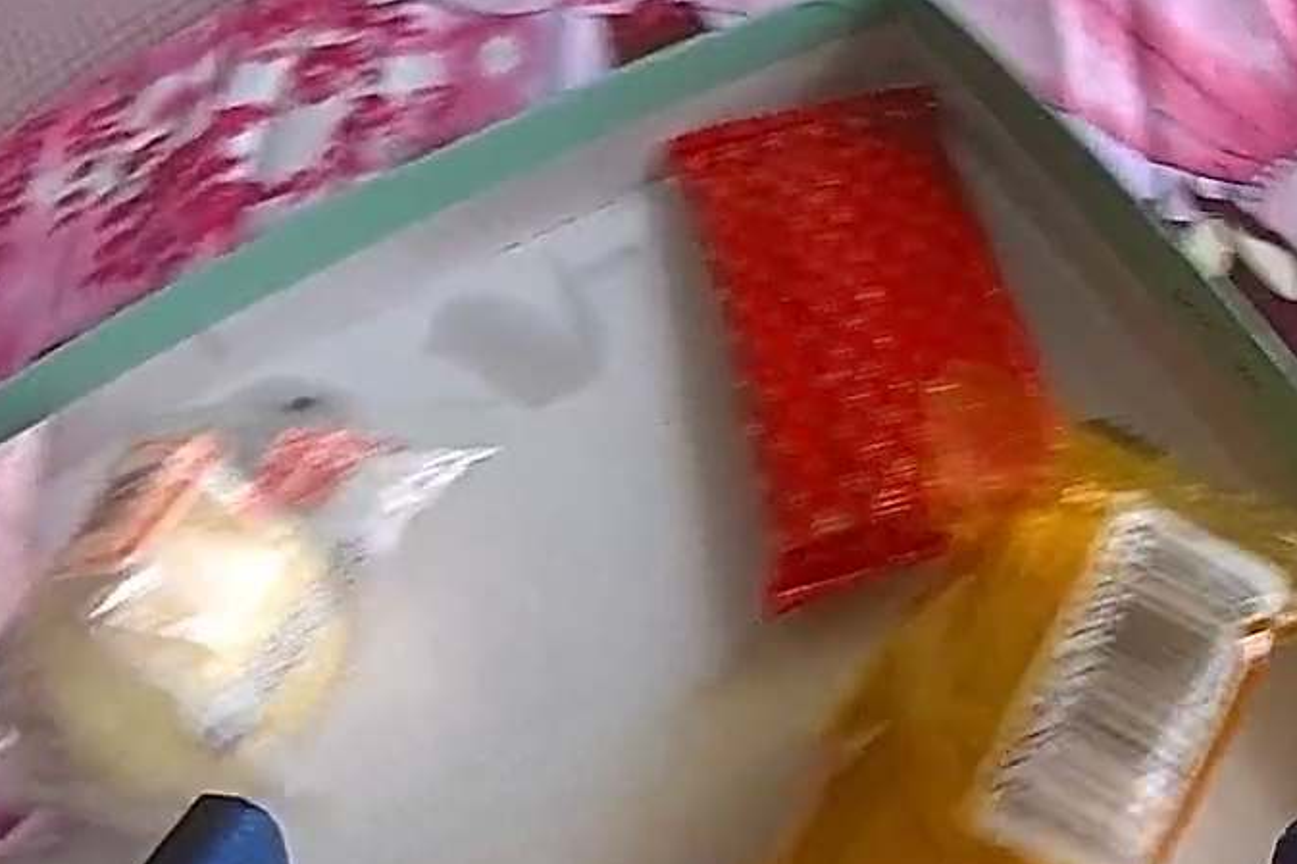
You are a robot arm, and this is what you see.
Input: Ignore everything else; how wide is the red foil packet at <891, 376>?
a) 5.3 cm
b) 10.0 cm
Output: a)
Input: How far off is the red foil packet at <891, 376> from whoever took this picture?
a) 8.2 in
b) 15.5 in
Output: a)
